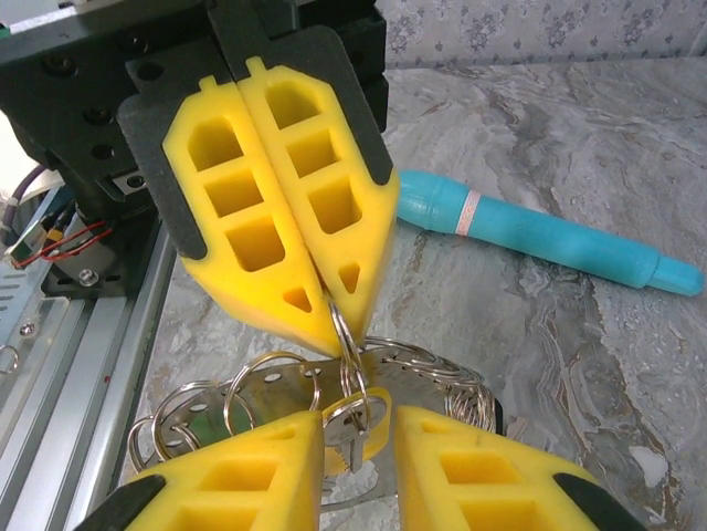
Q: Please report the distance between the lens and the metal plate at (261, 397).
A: 5.0 inches
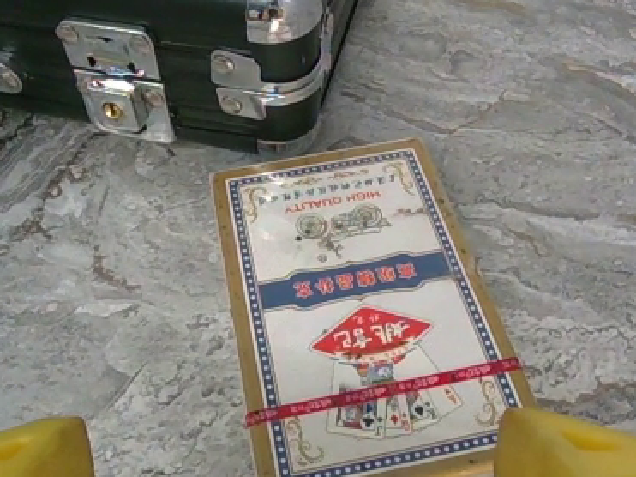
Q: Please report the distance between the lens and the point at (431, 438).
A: 5.4 inches
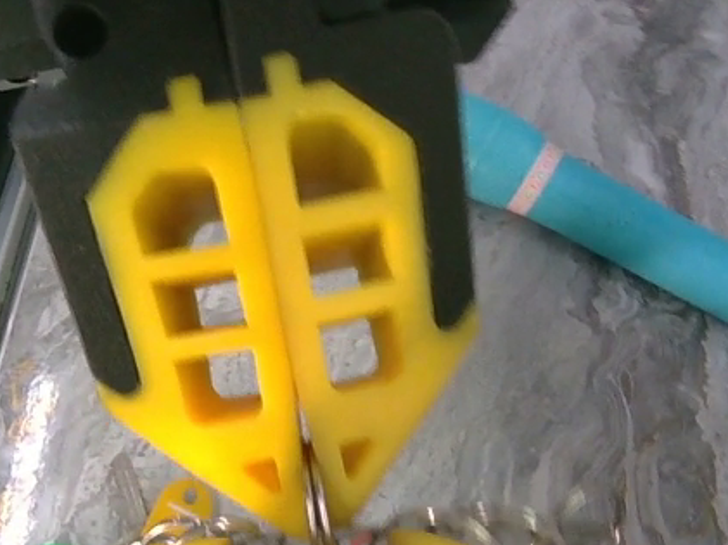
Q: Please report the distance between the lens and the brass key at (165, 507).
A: 9.7 inches
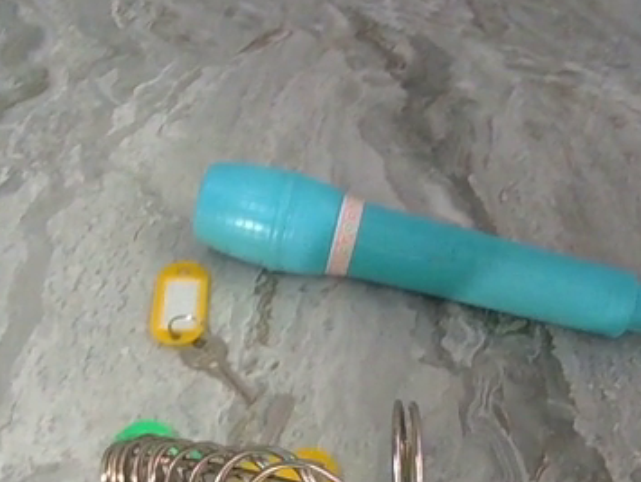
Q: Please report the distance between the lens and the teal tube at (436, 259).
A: 12.1 inches
